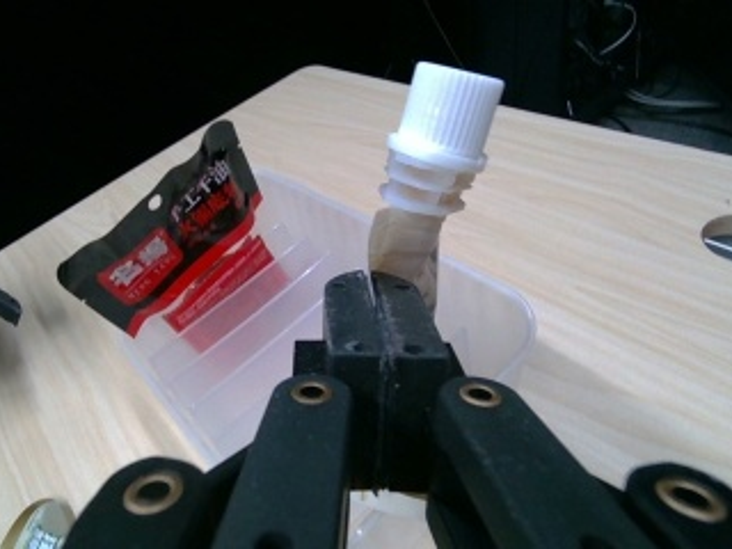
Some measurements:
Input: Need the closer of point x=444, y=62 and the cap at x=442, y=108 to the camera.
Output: The cap at x=442, y=108, I think.
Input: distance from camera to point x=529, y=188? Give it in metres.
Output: Estimated at 0.407 metres.
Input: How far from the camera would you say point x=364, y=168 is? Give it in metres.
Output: Estimated at 0.473 metres.
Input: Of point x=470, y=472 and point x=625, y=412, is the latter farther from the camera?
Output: Yes
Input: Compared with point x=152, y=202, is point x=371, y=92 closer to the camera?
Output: No
